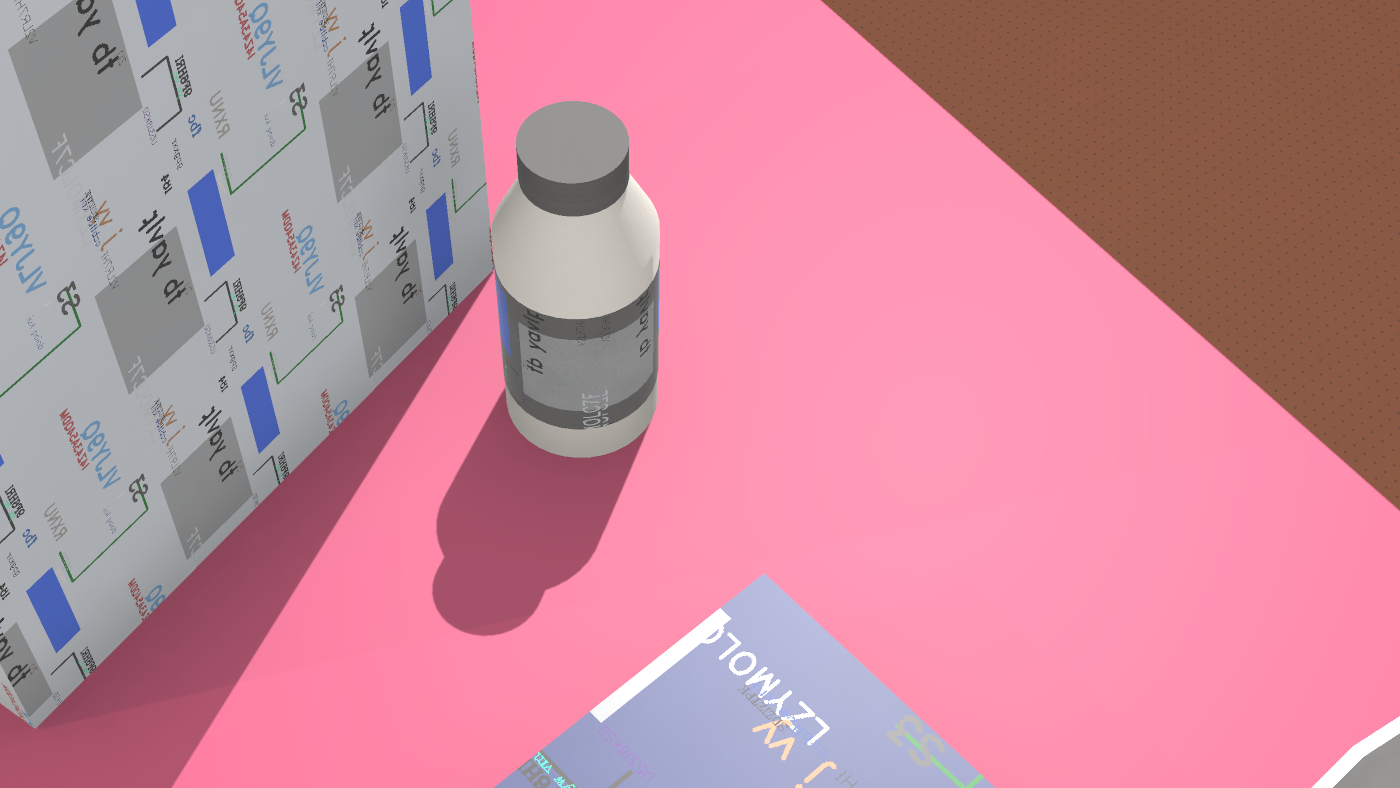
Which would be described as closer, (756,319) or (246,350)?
(246,350)

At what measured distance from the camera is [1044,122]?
178.1 cm

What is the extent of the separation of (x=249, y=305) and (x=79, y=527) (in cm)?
7.3

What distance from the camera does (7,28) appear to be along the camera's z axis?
402 millimetres

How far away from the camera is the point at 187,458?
53.9 centimetres

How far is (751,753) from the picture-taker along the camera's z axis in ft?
1.674

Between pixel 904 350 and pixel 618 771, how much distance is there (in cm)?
18.5

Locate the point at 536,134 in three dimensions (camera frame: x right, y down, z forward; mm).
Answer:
(-43, -69, 523)

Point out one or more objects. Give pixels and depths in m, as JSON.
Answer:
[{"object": "bottle", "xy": [577, 285], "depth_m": 0.535}]

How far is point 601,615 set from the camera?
22.34 inches

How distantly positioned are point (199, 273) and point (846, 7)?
1428mm

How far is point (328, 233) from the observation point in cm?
54.5

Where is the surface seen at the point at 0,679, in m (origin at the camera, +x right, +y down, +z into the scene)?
(-0.186, 0.076, 0.524)

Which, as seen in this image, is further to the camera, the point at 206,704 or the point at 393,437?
the point at 393,437

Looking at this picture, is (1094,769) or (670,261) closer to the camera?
(1094,769)

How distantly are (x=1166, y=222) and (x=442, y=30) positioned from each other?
1.264 m

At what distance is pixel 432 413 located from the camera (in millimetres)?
608

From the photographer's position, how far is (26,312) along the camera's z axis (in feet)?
1.478
